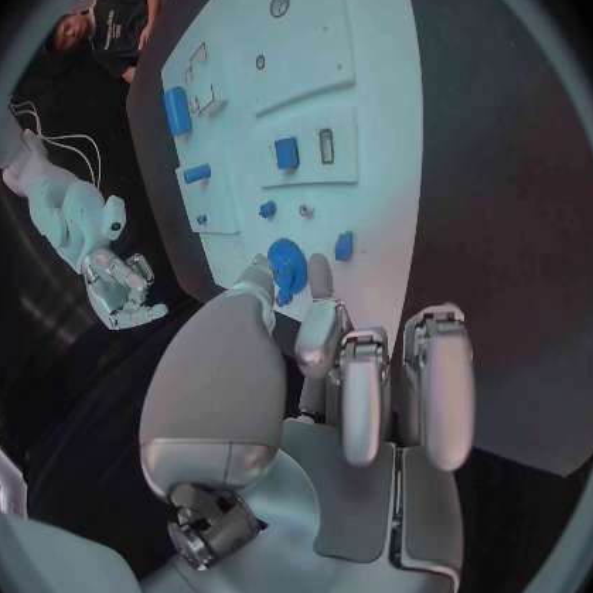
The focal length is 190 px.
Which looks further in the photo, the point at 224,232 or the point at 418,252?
the point at 224,232

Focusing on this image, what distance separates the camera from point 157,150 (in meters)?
0.329

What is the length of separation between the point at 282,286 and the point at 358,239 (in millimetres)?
110

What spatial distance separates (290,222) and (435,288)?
16.4 cm

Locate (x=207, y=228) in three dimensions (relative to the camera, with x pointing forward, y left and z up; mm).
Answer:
(315, 158, 98)

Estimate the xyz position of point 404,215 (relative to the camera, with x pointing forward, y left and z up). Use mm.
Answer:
(145, -91, 56)

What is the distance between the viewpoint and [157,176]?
377 mm

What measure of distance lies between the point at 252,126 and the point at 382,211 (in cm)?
16.0

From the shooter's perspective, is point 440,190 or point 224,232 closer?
point 440,190

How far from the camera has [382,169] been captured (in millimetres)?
138

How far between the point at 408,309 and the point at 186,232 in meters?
0.460

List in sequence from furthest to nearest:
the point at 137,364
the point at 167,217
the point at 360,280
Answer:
1. the point at 137,364
2. the point at 167,217
3. the point at 360,280

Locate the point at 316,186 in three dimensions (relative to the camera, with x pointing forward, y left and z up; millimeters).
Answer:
(182, -20, 89)

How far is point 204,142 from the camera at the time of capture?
0.780ft

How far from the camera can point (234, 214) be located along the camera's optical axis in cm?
26.7

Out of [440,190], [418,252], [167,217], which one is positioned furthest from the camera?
[167,217]

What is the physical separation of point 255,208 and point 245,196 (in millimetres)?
21

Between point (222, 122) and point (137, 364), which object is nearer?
point (222, 122)

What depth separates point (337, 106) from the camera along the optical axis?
0.431ft

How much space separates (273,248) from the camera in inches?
9.49

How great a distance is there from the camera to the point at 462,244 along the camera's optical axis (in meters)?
0.123

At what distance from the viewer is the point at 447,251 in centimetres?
13.3

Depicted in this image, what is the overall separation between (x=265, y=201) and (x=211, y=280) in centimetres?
26.8
